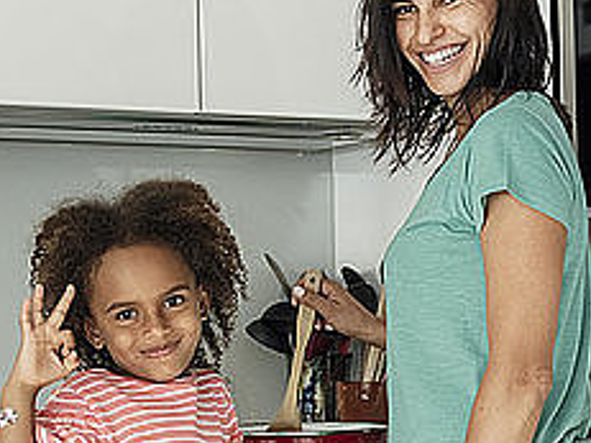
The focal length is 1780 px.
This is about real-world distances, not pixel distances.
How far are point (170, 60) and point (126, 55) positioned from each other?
0.06m

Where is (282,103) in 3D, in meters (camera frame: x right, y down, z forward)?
(-0.02, -0.16, 2.50)

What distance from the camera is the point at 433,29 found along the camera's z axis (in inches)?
77.4

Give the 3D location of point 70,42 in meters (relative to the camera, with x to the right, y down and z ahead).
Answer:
(-0.29, -0.23, 2.34)

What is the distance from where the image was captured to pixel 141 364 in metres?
2.00

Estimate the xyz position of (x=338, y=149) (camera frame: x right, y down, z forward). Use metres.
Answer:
(0.07, -0.11, 2.86)

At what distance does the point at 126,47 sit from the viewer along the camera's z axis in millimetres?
2377

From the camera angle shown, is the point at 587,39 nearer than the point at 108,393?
No

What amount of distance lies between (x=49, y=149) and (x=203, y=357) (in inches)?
26.9

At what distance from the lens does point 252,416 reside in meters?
2.80

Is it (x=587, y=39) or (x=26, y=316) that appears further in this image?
(x=587, y=39)

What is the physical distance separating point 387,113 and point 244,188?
741 mm

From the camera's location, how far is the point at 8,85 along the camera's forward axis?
2.30 meters

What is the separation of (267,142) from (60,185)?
0.32 meters

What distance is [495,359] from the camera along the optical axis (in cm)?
180

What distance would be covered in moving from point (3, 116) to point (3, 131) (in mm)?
175

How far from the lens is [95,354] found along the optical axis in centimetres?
203

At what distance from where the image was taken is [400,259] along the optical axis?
195cm

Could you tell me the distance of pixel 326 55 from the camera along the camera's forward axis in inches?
99.6

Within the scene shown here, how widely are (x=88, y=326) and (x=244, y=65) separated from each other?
22.8 inches
